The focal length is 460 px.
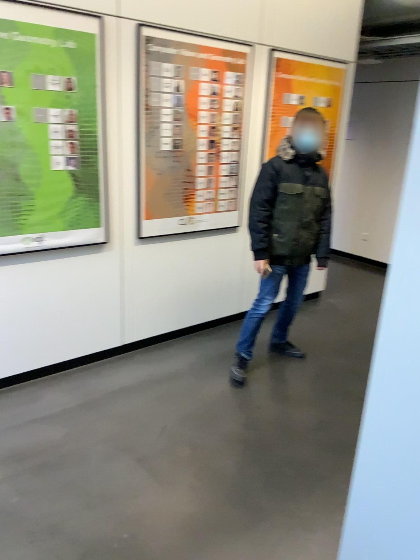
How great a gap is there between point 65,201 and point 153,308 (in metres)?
1.06

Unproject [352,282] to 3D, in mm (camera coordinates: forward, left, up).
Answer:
(4996, -1537, -90)

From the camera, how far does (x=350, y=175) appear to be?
431 cm

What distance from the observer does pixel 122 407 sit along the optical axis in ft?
8.93

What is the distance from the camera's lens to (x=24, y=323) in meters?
2.82

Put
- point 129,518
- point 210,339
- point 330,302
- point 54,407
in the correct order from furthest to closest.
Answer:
point 330,302, point 210,339, point 54,407, point 129,518

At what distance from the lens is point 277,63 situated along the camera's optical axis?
138 inches

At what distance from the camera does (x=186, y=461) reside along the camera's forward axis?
90.7 inches

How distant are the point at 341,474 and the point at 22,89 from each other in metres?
2.56

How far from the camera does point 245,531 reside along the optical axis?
193 cm

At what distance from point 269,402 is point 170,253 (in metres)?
1.27

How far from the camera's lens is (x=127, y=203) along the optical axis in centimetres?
301

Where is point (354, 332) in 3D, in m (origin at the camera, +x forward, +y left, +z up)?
(3.86, -1.20, -0.49)

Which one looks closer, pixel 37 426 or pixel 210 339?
pixel 37 426

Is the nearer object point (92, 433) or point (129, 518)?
point (129, 518)

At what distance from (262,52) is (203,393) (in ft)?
7.86

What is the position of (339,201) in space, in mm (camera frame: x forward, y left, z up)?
(4543, -1269, 709)

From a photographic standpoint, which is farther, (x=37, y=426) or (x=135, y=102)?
(x=135, y=102)

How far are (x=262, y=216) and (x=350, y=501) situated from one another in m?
1.83

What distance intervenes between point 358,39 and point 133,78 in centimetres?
220

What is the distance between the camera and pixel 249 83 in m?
3.29

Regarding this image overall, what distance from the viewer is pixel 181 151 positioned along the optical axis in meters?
3.18

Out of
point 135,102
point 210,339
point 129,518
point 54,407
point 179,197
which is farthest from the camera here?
point 210,339
